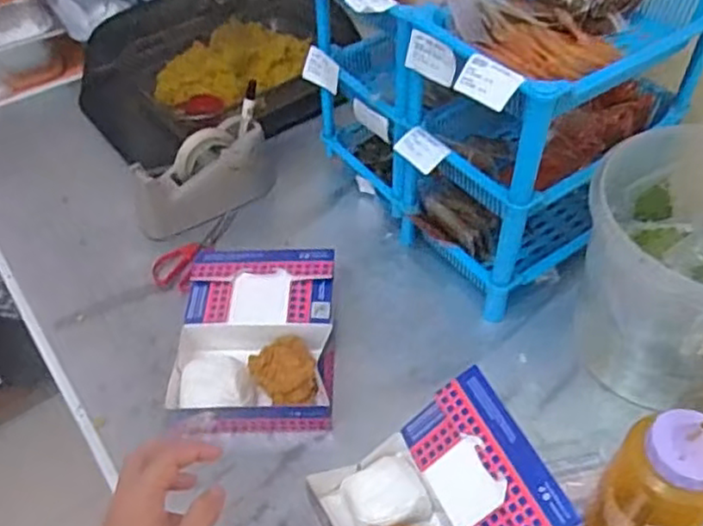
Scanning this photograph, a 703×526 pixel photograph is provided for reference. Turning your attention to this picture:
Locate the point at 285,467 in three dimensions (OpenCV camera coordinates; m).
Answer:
(-0.071, 0.222, 0.728)

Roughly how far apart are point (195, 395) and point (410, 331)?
0.273 meters

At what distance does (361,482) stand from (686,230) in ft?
1.551

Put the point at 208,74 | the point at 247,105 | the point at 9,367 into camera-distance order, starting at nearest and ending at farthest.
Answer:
the point at 247,105
the point at 208,74
the point at 9,367

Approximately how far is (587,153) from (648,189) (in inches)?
3.23

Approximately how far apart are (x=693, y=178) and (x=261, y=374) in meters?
0.543

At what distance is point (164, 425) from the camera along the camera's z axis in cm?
75.9

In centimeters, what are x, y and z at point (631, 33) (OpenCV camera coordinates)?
(31.6, -26.0, 75.3)

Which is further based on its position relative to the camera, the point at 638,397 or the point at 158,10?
the point at 158,10

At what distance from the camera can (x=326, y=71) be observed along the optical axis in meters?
0.896

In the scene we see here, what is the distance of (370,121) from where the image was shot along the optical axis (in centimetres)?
84.5

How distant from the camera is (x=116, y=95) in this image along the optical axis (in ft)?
3.677

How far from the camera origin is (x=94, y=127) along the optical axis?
109.0 centimetres

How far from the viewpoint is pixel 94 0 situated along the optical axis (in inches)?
50.27

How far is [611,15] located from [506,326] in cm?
38.3

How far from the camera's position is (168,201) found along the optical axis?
0.906 meters

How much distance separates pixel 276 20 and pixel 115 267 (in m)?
0.610

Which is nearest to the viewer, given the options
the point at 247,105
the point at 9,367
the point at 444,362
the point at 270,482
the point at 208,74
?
the point at 270,482

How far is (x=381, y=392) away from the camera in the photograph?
0.794 meters

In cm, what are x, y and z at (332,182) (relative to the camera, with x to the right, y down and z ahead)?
(-2.8, -12.4, 103.9)

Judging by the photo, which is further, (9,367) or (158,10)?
(9,367)

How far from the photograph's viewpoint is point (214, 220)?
0.963 meters
